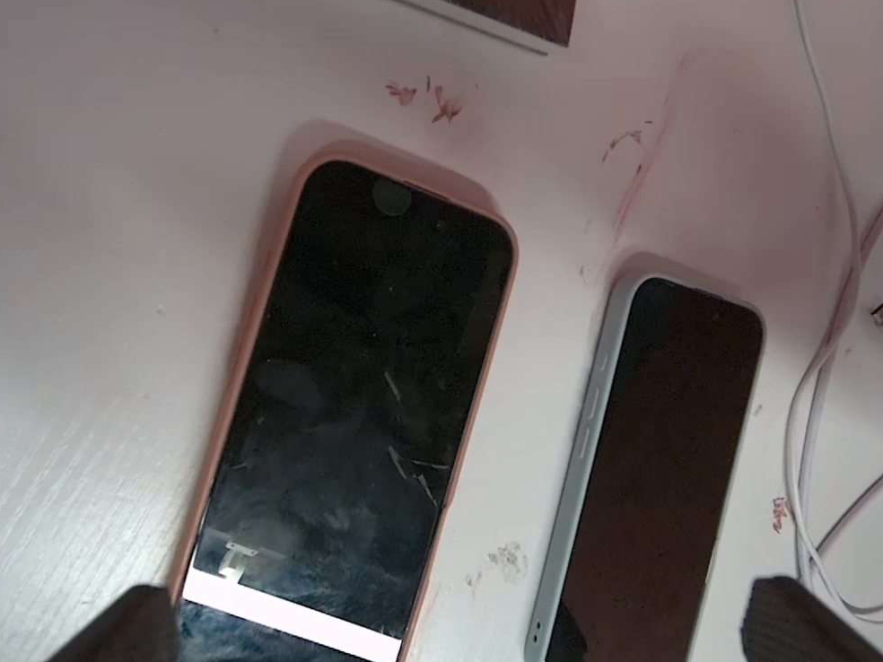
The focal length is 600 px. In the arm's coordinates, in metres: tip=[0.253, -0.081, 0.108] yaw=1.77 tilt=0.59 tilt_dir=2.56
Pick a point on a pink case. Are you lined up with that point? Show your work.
Pink case: at (352, 431)
Spot straight below the gripper: (325, 428)
Offset right in the image ≈ 0.008 m
Offset up in the image ≈ -0.002 m
Image right, in the arm's axes = (cos(yaw), sin(yaw)) = (cos(1.77), sin(1.77)) = (-0.198, 0.980)
Image up, in the arm's axes = (-sin(yaw), cos(yaw)) = (-0.980, -0.198)
Move = offset right * image right + offset up * image up = 0.008 * (-0.198, 0.980) + (-0.002) * (-0.980, -0.198) = (0.000, 0.008) m
New position = tip + move = (0.253, -0.081) + (0.000, 0.008) = (0.253, -0.073) m
Distance to move = sqrt(0.000^2 + 0.008^2) = 0.008 m
Lined up (within 0.02 m)? 0.008 < 0.02, so yes
